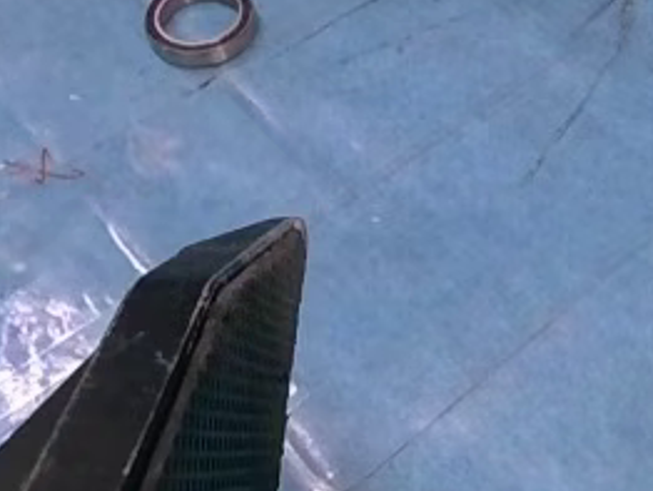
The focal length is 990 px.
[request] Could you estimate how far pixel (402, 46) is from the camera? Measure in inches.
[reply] 7.1 in
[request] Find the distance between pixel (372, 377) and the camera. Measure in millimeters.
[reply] 143 mm
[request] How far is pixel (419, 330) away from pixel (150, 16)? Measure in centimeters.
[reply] 8.1 cm
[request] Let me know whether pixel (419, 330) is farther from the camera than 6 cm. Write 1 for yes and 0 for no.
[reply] 1
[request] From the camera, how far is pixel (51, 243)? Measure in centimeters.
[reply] 16.1 cm
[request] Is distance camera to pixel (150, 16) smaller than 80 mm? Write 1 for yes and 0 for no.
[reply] 0
